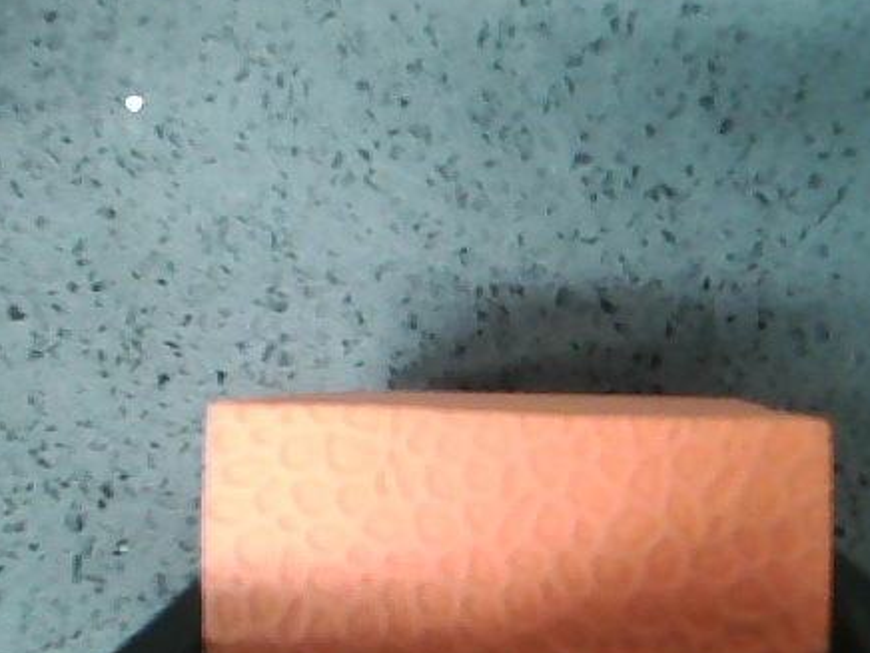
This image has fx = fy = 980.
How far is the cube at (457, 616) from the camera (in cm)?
9.0
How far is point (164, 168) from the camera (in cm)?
17.6
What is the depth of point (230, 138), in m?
0.17
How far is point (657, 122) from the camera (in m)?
0.16
